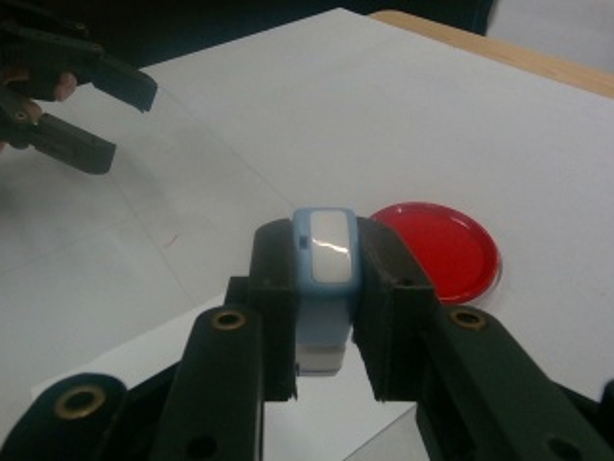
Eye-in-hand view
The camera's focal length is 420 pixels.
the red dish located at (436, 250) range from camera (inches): 9.3
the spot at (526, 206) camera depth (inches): 11.0
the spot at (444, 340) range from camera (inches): 2.7
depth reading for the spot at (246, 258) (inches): 10.0
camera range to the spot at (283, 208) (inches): 11.3
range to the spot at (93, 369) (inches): 8.0
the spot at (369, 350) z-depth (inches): 3.3
